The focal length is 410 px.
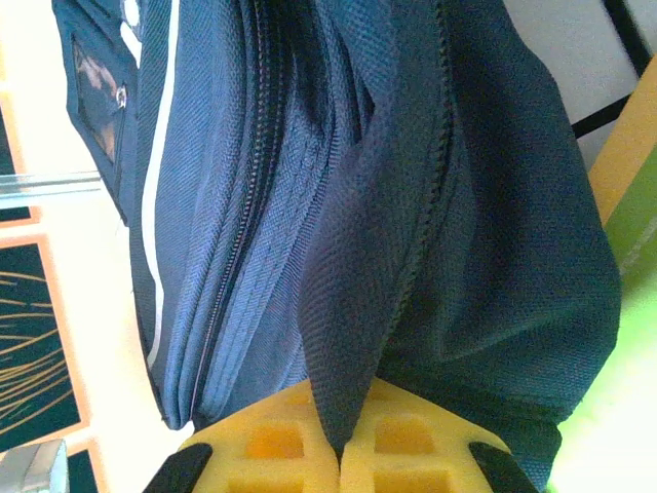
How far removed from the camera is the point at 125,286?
71.1cm

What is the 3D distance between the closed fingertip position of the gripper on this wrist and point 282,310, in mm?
39

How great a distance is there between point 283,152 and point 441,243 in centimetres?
5.1

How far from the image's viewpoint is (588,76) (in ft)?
0.330

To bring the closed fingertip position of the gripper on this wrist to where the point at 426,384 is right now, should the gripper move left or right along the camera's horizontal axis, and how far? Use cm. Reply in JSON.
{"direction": "right", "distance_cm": 2.1}

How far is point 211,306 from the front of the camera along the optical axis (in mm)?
136

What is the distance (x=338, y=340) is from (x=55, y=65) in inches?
21.19

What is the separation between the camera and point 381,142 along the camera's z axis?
6.9 cm

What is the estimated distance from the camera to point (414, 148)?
2.72 inches

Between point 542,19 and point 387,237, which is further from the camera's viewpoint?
point 542,19

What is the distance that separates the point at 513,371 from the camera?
94 millimetres

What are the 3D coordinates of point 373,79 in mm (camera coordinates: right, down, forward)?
(8, -30, 71)

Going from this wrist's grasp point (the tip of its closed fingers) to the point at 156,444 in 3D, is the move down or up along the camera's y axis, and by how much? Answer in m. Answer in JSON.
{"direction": "down", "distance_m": 0.286}

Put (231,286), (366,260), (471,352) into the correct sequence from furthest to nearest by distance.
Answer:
(231,286) → (471,352) → (366,260)

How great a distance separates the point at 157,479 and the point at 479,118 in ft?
0.300

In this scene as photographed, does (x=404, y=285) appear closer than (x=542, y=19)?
Yes

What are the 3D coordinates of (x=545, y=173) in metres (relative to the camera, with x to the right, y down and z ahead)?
(0.047, -0.017, 0.086)

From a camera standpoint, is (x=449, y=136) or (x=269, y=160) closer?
(x=449, y=136)

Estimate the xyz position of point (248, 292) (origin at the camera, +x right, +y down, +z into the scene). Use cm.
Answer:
(-2.5, 1.3, 12.9)

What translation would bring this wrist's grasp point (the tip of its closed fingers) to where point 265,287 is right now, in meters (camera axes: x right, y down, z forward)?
(-0.021, -0.023, 0.032)

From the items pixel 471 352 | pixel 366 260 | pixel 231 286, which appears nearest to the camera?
pixel 366 260

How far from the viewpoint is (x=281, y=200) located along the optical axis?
0.368 feet

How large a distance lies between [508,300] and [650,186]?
40 millimetres

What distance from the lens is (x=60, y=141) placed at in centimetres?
59.5

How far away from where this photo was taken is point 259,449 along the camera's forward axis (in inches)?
2.73

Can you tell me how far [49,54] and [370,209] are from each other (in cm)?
52.1

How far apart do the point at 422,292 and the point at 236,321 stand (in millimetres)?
76
